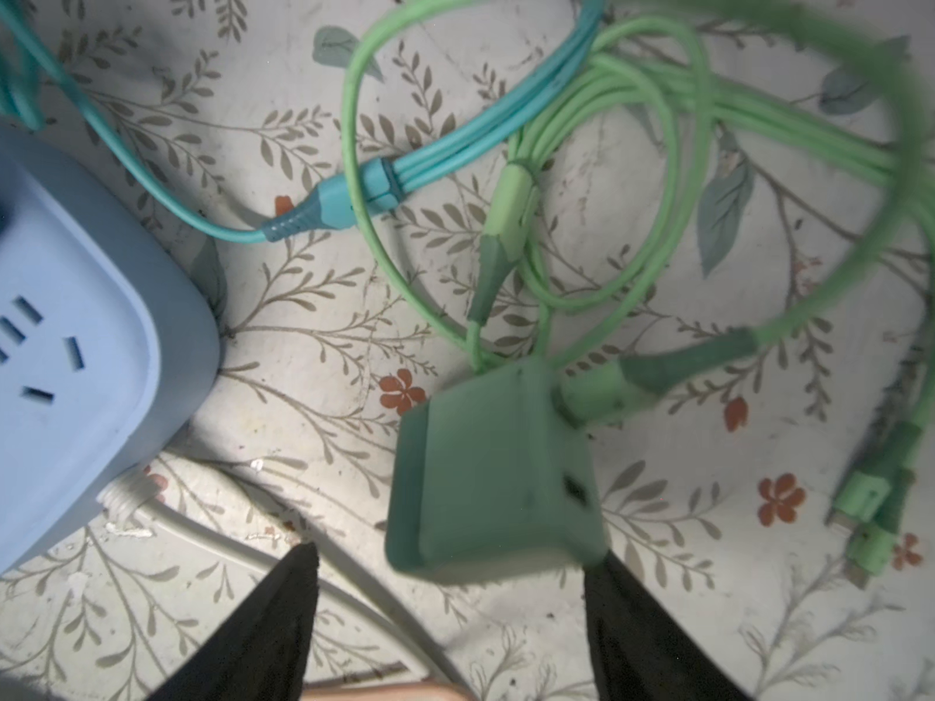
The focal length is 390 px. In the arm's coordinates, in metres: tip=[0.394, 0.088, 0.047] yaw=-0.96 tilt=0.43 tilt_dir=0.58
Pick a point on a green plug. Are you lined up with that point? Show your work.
Green plug: at (863, 495)
Going straight down, the gripper lands at: (448, 565)
Error right in the picture ≈ 0.130 m
Error up in the picture ≈ 0.004 m
Picture right, in the arm's axes = (cos(yaw), sin(yaw)) = (cos(-0.96), sin(-0.96)) = (0.574, -0.819)
Picture up, in the arm's axes = (-sin(yaw), cos(yaw)) = (0.819, 0.574)
Move = error right · picture right + error up · picture up = 0.130 · (0.574, -0.819) + 0.004 · (0.819, 0.574) = (0.078, -0.104) m
New position = tip + move = (0.394, 0.088) + (0.078, -0.104) = (0.472, -0.016) m
Length of the move = √(0.078² + (-0.104)²) = 0.130 m
Lined up (within 0.02 m)? 0.130 ≥ 0.02, so no
